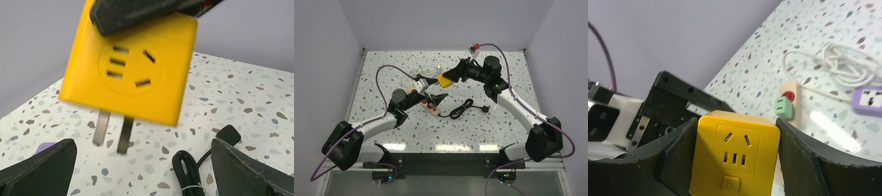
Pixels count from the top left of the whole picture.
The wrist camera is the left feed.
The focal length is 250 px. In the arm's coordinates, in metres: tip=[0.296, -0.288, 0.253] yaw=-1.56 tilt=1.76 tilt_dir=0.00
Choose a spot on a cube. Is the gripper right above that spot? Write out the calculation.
Cube: pixel (130, 67)
Spot straight below the gripper: (142, 144)
Offset right in the picture ≈ 0.000 m
Offset up in the picture ≈ 0.002 m
Picture right, in the arm's axes = (cos(yaw), sin(yaw)) = (cos(-1.56), sin(-1.56)) = (0.011, -1.000)
Picture up, in the arm's axes = (-sin(yaw), cos(yaw)) = (1.000, 0.011)
Move = offset right × picture right + offset up × picture up = 0.000 × (0.011, -1.000) + 0.002 × (1.000, 0.011) = (0.002, 0.000) m
Goal = tip + move = (0.296, -0.288) + (0.002, 0.000) = (0.298, -0.288) m
Distance to move = √(0.002² + 0.000²) = 0.002 m
Lined up (within 0.02 m)? 0.002 < 0.02, so yes
